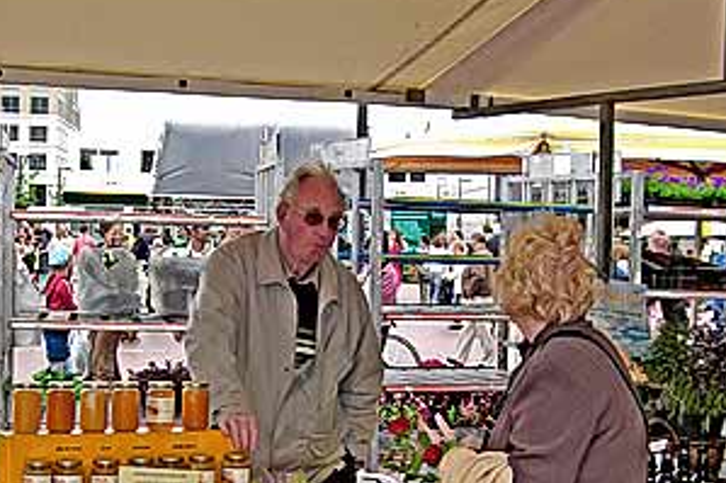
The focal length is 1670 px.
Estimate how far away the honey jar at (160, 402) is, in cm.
459.8
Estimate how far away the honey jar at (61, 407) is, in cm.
449.2
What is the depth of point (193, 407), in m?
4.633
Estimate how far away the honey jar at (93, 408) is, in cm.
452.1
